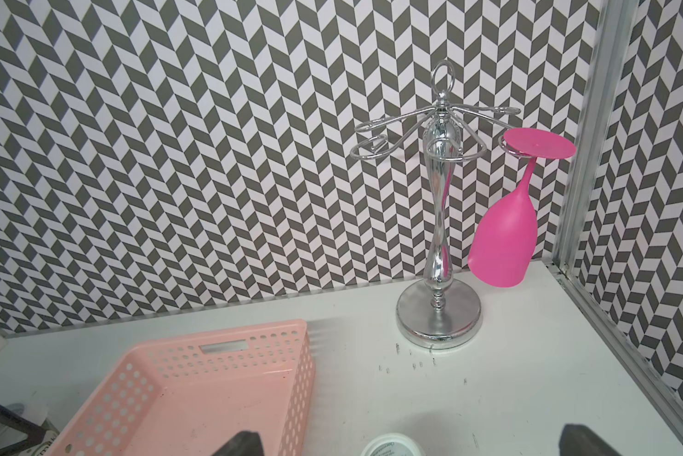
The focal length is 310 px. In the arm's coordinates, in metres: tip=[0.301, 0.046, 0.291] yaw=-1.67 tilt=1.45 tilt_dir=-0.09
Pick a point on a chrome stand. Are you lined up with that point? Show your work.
Chrome stand: at (440, 305)
Going straight down, the gripper lands: below the image
Gap right in the image ≈ 0.054 m
Gap up in the image ≈ 0.343 m
Image right, in the arm's axes = (cos(yaw), sin(yaw)) = (cos(-1.67), sin(-1.67)) = (-0.099, -0.995)
Image up, in the arm's axes = (-sin(yaw), cos(yaw)) = (0.995, -0.099)
Move = gap right × image right + gap up × image up = 0.054 × (-0.099, -0.995) + 0.343 × (0.995, -0.099) = (0.336, -0.088) m
Target = tip + move = (0.301, 0.046) + (0.336, -0.088) = (0.637, -0.042) m
Length of the move = √(0.336² + (-0.088)²) = 0.347 m
Lined up (within 0.02 m)? 0.347 ≥ 0.02, so no
